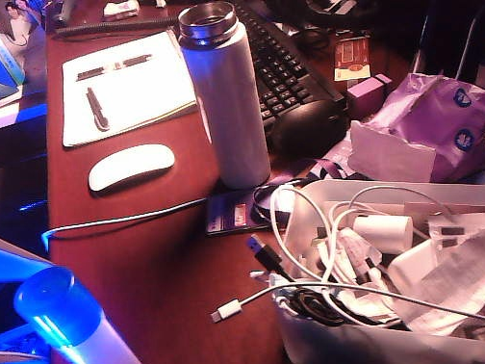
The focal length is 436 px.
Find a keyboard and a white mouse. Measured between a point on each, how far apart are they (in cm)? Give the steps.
Keyboard: at (286, 72), depth ≈ 64.0 cm
White mouse: at (130, 166), depth ≈ 58.1 cm
Gap across the image ≈ 25.4 cm
Depth gap = 64.0 - 58.1 = 5.9 cm
Straight-line distance = sqrt(gap across the image^2 + depth gap^2) = sqrt(25.4^2 + 5.9^2) = 26.1 cm
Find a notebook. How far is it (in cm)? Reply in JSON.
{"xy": [127, 87], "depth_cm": 73.9}
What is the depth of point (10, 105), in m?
1.09
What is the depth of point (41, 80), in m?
1.14
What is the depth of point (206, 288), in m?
0.44
